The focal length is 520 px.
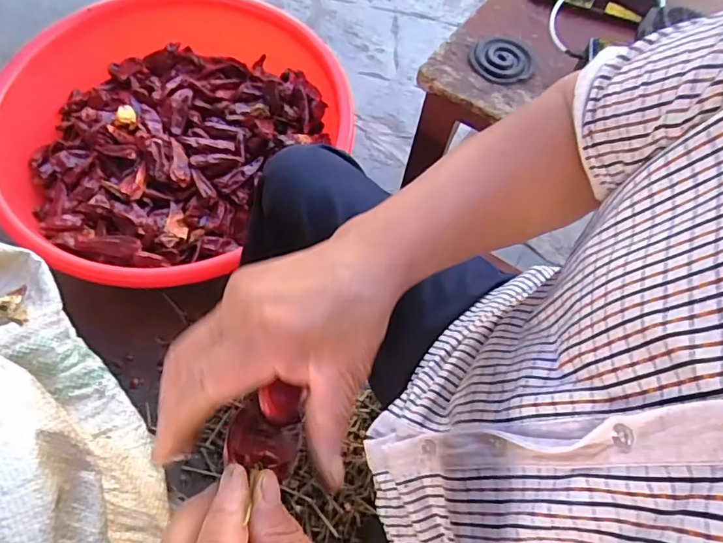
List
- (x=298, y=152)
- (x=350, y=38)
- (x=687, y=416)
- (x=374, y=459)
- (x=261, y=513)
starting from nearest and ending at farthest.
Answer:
1. (x=687, y=416)
2. (x=261, y=513)
3. (x=374, y=459)
4. (x=298, y=152)
5. (x=350, y=38)

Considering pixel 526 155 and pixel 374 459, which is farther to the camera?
pixel 374 459

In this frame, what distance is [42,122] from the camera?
0.905 m

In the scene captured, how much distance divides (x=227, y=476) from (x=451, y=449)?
0.498 ft

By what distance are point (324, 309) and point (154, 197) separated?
0.665 metres

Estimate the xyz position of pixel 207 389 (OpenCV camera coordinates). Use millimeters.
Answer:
(-71, 55, 240)

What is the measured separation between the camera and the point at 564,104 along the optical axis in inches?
13.51

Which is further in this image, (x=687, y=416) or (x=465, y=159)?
(x=465, y=159)

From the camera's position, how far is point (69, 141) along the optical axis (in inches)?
34.69

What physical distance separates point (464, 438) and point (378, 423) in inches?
5.39

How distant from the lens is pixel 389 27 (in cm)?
106.9

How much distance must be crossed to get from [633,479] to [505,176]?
186 mm

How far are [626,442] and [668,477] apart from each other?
25 mm

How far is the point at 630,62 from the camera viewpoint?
0.307 meters

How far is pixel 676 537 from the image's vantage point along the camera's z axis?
0.195m

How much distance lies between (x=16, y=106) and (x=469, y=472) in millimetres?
931

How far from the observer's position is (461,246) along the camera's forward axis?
325mm

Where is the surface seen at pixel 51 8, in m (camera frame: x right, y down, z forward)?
(-0.633, -0.537, 1.063)

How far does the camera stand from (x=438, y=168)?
332 mm

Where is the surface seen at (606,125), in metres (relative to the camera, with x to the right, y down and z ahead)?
(0.146, -0.087, 0.309)

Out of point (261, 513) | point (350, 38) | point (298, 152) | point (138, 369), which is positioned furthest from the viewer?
point (350, 38)

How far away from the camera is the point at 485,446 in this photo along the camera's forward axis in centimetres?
31.2

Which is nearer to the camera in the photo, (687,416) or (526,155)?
(687,416)
